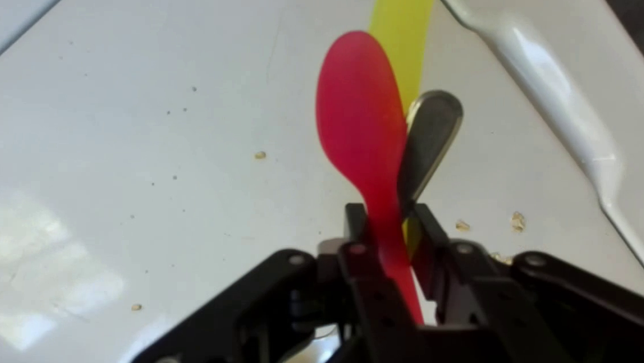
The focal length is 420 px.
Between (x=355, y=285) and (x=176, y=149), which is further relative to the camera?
(x=176, y=149)

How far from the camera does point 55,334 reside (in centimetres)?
25.8

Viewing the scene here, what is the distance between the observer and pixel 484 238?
0.29 metres

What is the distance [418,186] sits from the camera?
0.569ft

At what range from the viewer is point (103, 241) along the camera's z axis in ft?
0.84

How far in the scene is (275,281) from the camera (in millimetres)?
109

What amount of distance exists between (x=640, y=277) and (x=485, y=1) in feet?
0.76

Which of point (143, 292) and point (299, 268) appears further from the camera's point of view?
point (143, 292)

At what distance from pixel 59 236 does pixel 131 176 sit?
0.186 feet

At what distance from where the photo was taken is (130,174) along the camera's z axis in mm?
254

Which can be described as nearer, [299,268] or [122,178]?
[299,268]

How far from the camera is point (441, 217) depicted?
28.6 cm

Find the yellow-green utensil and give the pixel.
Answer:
(405,43)

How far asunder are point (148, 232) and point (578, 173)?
29.2 cm

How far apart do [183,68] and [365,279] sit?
0.20m

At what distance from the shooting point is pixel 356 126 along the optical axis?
0.17 m

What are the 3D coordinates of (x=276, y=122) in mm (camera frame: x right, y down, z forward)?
(-28, -37, 263)

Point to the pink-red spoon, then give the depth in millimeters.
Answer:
(360, 94), 174 millimeters

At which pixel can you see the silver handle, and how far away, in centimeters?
[435,131], 17.5 centimeters

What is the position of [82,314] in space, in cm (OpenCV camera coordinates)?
(-15.1, 8.4, 25.8)
